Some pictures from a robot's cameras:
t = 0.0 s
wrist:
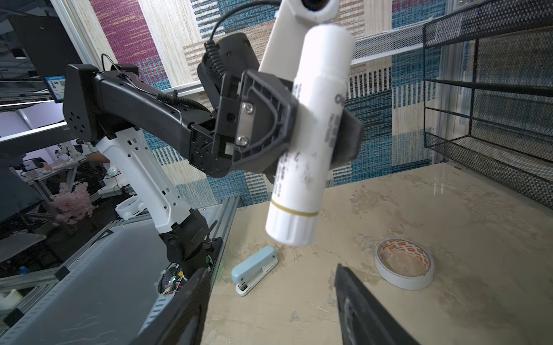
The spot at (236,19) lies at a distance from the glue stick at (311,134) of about 614 mm.
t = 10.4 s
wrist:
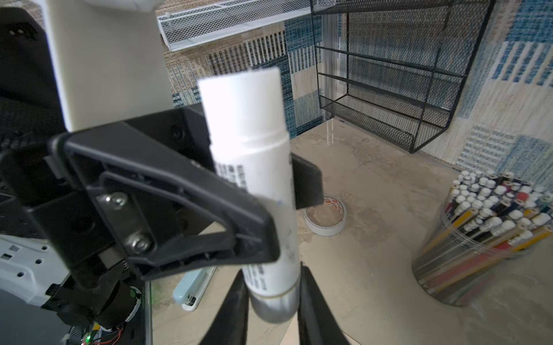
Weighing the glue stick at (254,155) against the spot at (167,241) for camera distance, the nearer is the glue stick at (254,155).
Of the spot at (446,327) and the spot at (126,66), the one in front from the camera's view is the spot at (126,66).
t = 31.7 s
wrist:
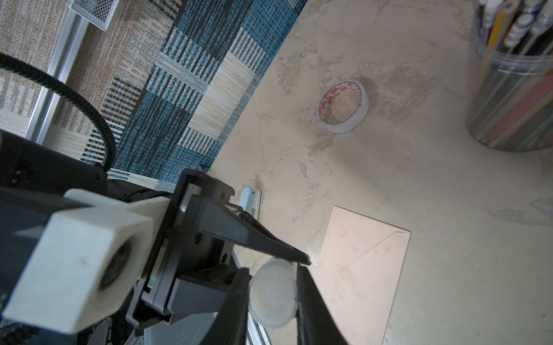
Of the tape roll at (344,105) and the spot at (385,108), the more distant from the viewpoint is the tape roll at (344,105).
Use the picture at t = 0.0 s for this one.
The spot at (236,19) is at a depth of 547 mm.
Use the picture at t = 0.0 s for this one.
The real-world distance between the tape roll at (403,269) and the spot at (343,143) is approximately 386 mm.
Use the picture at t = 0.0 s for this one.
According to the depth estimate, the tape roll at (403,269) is 357 mm from the camera.
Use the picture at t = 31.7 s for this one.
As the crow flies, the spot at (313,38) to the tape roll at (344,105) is 222 mm.
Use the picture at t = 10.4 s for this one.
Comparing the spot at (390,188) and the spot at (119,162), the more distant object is the spot at (390,188).
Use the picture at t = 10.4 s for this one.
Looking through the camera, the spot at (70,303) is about 272 mm away.
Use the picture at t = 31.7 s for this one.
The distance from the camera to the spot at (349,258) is 294 mm.
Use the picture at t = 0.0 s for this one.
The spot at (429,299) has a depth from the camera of 306 mm.
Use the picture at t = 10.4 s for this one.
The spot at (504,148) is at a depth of 401 mm.
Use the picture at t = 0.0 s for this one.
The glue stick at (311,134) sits 83 mm from the camera.
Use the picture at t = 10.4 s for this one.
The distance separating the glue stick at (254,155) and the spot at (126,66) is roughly 87 mm.
